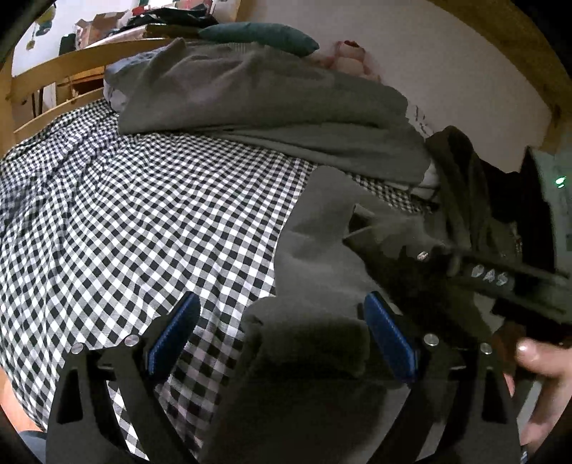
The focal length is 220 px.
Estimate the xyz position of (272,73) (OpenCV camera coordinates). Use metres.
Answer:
(-0.020, -0.294, 0.315)

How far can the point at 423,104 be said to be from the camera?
0.74 meters

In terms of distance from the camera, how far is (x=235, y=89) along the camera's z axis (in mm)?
302

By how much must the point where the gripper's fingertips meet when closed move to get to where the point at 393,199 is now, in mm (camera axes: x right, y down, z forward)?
(186, -99, 208)

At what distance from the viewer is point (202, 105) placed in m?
0.30

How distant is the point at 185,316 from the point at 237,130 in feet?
1.06

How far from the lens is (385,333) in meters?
0.08

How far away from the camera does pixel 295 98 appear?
318 millimetres

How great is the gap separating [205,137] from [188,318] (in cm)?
32.8

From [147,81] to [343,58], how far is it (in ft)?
2.63

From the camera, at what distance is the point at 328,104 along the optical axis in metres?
0.33

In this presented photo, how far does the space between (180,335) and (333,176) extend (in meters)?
0.20

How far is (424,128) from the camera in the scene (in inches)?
19.95

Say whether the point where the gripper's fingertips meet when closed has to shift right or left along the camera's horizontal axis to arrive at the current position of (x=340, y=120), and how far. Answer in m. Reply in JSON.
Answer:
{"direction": "right", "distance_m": 0.098}

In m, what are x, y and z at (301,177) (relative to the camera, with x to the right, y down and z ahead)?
(0.024, -0.085, 0.307)

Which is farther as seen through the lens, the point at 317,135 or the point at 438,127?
the point at 438,127

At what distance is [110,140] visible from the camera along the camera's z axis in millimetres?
275

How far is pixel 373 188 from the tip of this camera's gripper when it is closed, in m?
0.28

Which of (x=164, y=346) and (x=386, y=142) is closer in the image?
(x=164, y=346)

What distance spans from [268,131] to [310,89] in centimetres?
11.3

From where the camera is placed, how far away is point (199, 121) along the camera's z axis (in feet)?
1.01

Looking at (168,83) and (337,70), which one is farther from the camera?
(337,70)

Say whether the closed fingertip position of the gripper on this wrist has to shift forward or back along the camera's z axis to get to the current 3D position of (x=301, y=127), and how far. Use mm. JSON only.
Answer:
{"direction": "forward", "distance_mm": 208}

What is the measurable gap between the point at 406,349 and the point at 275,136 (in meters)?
0.35

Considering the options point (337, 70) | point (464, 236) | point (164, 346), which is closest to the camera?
point (164, 346)

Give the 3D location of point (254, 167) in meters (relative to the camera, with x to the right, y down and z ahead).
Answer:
(-0.041, -0.097, 0.296)

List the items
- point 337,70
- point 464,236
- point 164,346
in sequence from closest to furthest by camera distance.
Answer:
point 164,346
point 464,236
point 337,70
